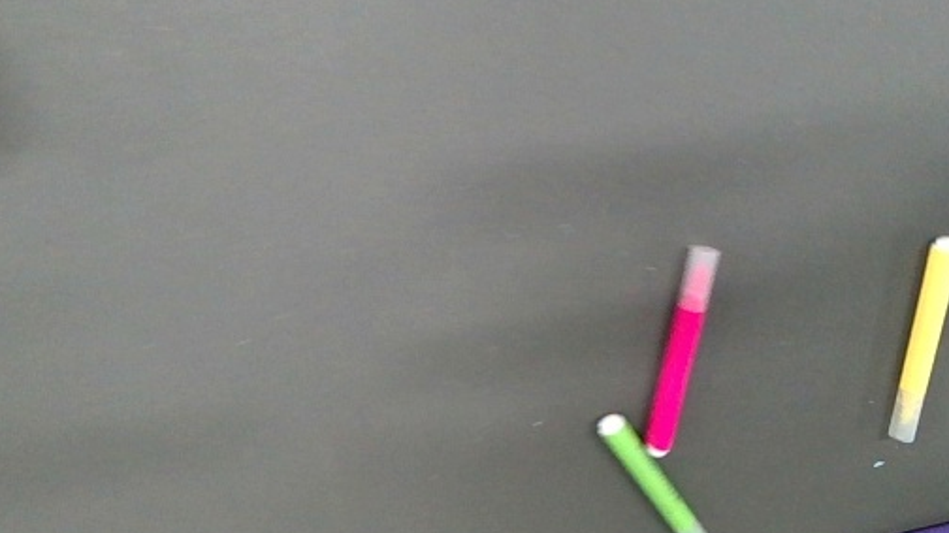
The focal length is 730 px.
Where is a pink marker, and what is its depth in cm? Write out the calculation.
Position in the image: (703, 258)
Edge pixels: (654, 456), (706, 248)
Apparent size = √((706 - 654)² + (456 - 248)²) = 214 px
Actual size ≈ 13.2 cm
Depth = focal length · actual size / apparent size = 730 · 13.2 / 214 = 45.0 cm
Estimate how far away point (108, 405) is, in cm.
41.5
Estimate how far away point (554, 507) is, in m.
0.470
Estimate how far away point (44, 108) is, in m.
0.353
